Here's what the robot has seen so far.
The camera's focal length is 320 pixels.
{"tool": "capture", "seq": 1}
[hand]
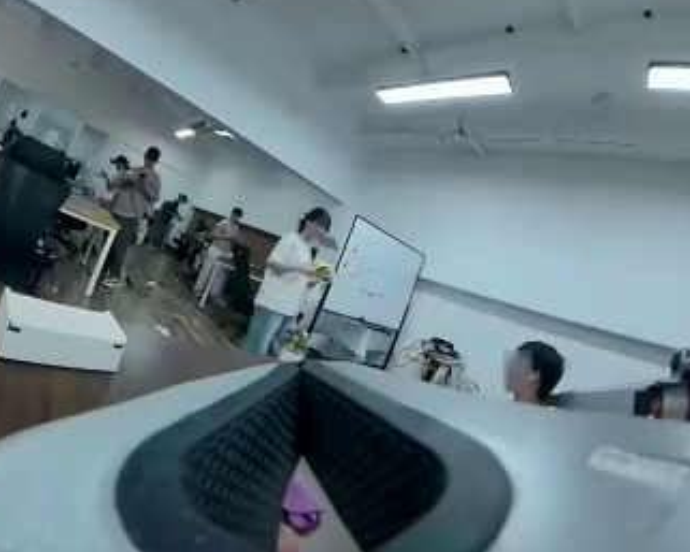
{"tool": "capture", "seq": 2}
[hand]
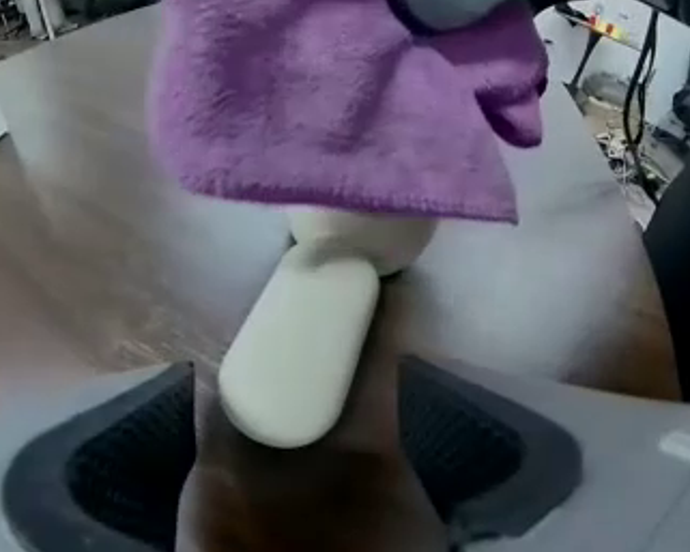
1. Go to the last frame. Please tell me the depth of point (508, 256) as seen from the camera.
It's about 0.6 ft away.
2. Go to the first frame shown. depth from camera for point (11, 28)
That's 8.4 ft.
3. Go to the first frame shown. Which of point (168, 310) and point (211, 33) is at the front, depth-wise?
That would be point (211, 33).
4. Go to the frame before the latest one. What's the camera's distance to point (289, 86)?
The camera is 10.7 ft from point (289, 86).
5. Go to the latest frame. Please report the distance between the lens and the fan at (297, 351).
Roughly 0.3 ft.
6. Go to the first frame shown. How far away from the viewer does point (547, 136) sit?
Close to 9.4 ft.
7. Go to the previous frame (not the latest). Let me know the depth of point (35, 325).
I'd estimate 1.4 ft.
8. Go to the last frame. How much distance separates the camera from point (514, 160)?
It's roughly 0.8 ft from the lens.
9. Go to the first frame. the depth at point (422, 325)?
Roughly 12.1 ft from the viewpoint.
